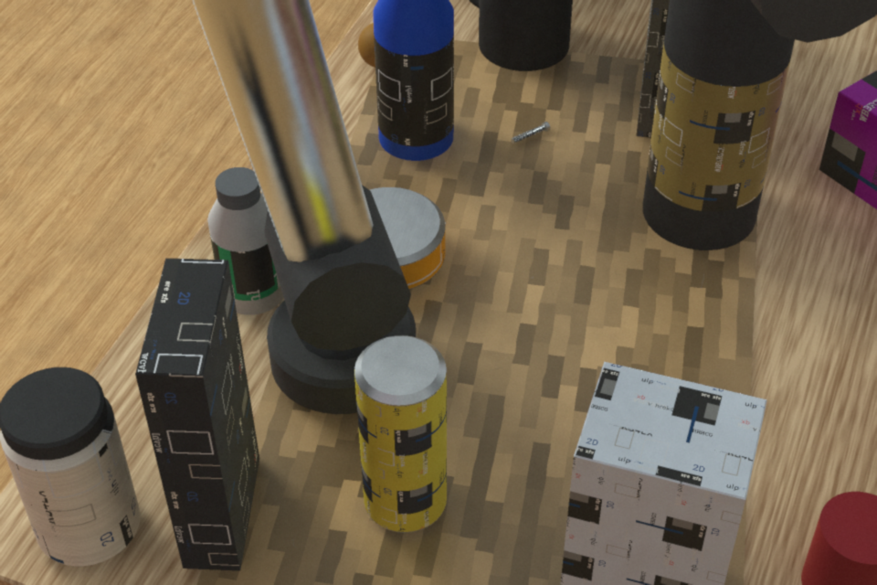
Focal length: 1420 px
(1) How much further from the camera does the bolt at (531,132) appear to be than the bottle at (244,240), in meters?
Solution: 0.183
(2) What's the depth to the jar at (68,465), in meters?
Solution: 0.806
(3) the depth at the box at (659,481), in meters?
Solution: 0.724
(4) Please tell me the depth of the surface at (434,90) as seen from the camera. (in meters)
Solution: 1.098
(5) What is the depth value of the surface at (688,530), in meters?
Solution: 0.745
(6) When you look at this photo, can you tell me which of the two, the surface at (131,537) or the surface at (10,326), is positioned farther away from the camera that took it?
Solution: surface at (10,326)
